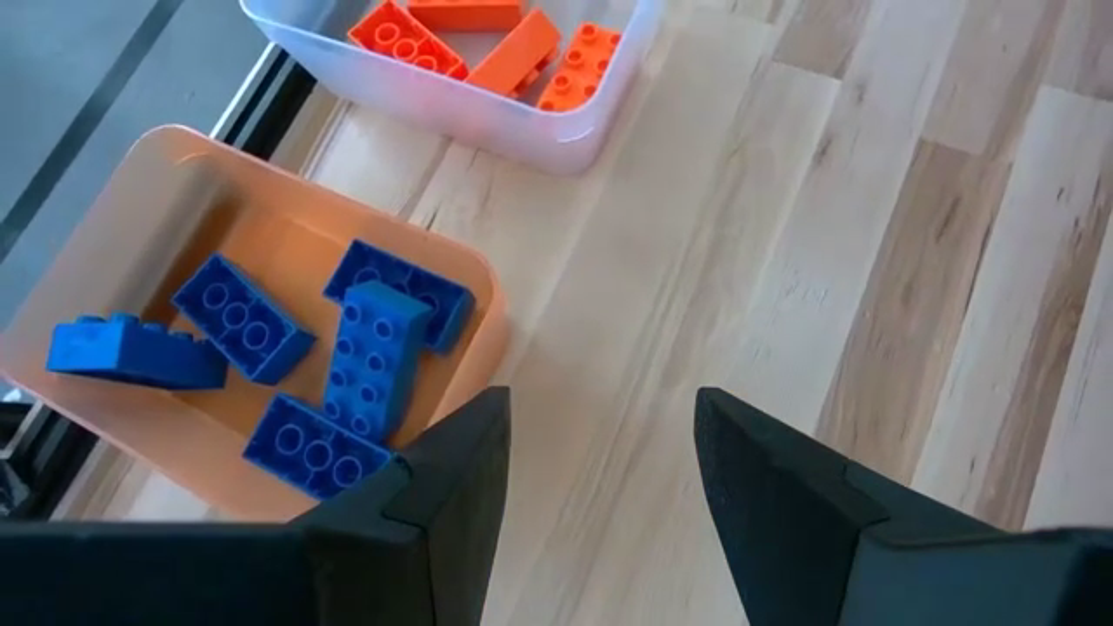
Input: To centre the blue studded plastic brick at [126, 350] in the next shot, should the wrist yaw right or left?
a. left b. right
Output: a. left
Input: Say someone nudges the blue studded plastic brick at [126, 350] straight away from the middle of the picture. Would it slide left or right?
a. right b. left
Output: b. left
